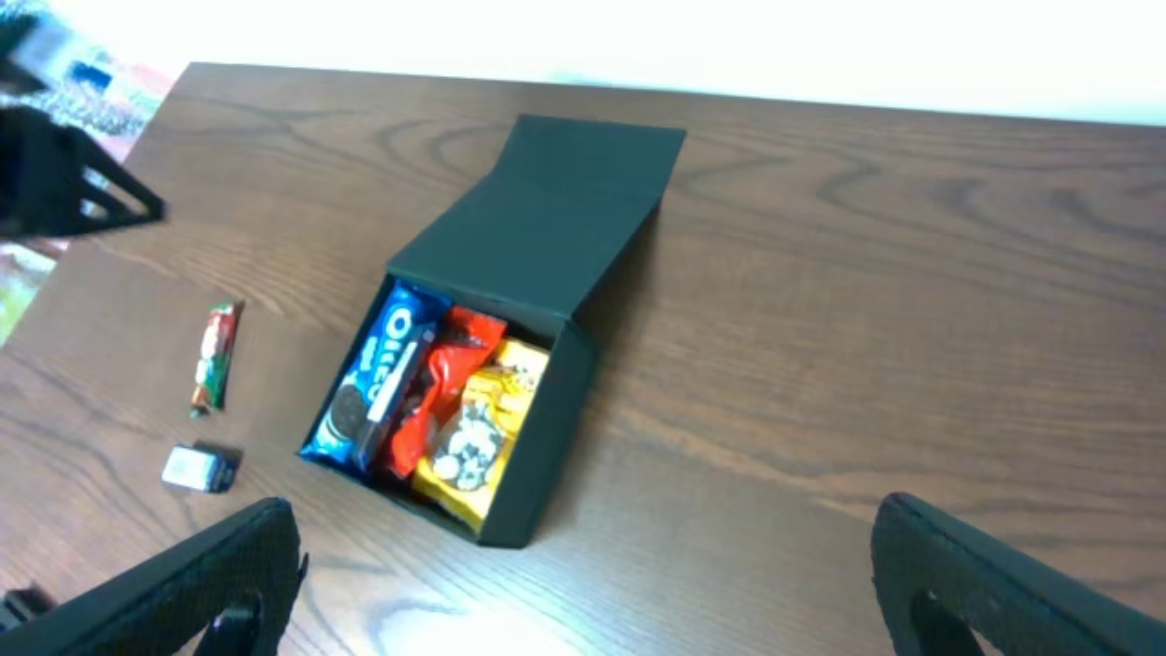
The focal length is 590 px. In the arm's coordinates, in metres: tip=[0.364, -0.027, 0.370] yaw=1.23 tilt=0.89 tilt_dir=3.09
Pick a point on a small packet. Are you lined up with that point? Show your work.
Small packet: pixel (463, 465)
Going straight down, the gripper lands at: (758, 576)
Gap right in the image ≈ -0.218 m
Gap up in the image ≈ 0.083 m
Image right, in the arm's axes = (cos(yaw), sin(yaw)) = (cos(1.23), sin(1.23)) = (0.334, 0.942)
Image up, in the arm's axes = (-sin(yaw), cos(yaw)) = (-0.942, 0.334)
Move = gap right × image right + gap up × image up = -0.218 × (0.334, 0.942) + 0.083 × (-0.942, 0.334) = (-0.151, -0.178) m
Target = tip + move = (0.364, -0.027) + (-0.151, -0.178) = (0.213, -0.205) m
Distance to move = √((-0.151)² + (-0.178)²) = 0.233 m
Lined up (within 0.02 m)? 0.233 ≥ 0.02, so no
